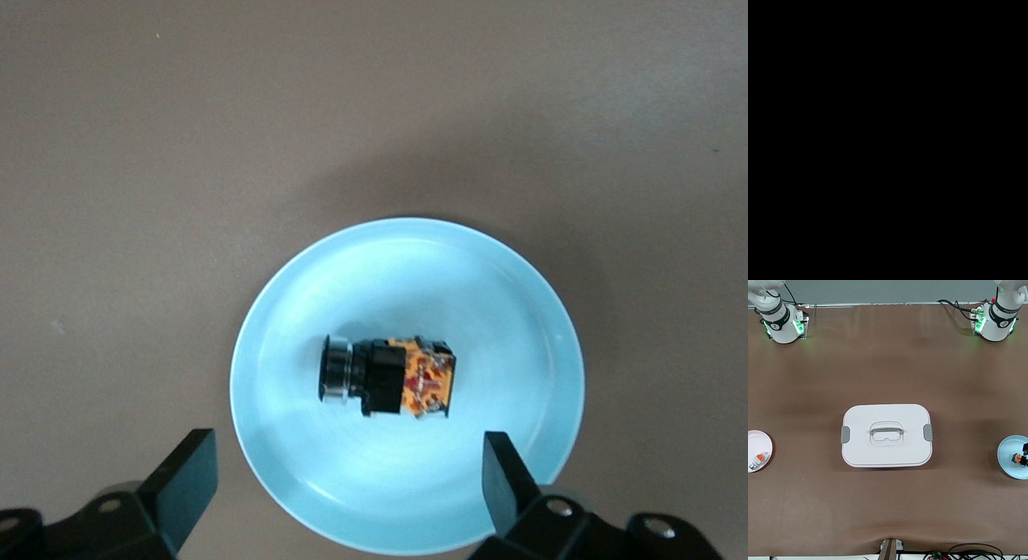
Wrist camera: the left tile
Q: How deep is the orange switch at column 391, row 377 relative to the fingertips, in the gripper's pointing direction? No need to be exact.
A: Close to 2 inches.
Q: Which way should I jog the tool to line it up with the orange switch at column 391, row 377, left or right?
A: Right, as far as I can tell.
